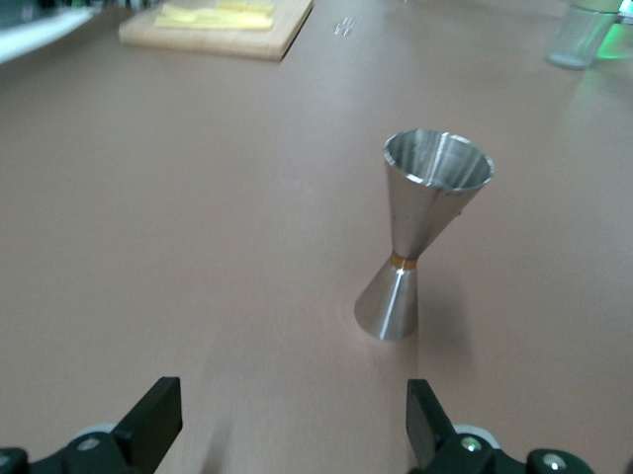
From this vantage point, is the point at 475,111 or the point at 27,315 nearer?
the point at 27,315

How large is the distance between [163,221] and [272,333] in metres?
0.128

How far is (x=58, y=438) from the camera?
17.3 centimetres

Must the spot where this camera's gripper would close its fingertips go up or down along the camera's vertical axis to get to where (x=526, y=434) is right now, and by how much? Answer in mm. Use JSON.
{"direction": "down", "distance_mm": 35}

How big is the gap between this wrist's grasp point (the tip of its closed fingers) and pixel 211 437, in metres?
0.053

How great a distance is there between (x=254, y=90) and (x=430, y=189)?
37.5 centimetres

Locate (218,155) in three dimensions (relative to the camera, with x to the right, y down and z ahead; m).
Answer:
(-0.095, -0.080, 0.356)

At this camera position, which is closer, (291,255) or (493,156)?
(291,255)

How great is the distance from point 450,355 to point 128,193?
0.266 meters

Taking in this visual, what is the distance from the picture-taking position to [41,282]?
23.5cm

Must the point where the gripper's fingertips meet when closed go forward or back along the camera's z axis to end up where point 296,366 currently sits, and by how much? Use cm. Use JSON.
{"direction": "forward", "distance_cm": 4.4}

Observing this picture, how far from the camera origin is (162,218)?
11.29 inches

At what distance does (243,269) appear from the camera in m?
0.256

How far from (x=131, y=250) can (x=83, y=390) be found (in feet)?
0.325

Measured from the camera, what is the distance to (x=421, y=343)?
8.88 inches

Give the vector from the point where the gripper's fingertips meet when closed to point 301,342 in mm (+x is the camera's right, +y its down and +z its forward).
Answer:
(0, -4, 55)

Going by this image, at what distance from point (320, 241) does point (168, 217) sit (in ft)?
0.382

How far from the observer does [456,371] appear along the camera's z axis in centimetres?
21.4

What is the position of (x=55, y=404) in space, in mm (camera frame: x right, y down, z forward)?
(-128, 79, 184)

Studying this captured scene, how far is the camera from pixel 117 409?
18.4 centimetres

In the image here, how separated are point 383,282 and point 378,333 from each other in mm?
30

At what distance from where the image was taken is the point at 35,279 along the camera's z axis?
0.236 m

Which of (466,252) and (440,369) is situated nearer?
(440,369)

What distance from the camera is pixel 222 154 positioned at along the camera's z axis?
0.358 metres

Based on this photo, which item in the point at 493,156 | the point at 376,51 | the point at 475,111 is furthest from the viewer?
the point at 376,51

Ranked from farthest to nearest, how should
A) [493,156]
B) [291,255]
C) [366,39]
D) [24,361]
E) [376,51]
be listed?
[366,39], [376,51], [493,156], [291,255], [24,361]

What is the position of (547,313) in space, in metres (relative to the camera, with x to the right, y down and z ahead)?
(0.149, 0.048, 0.249)
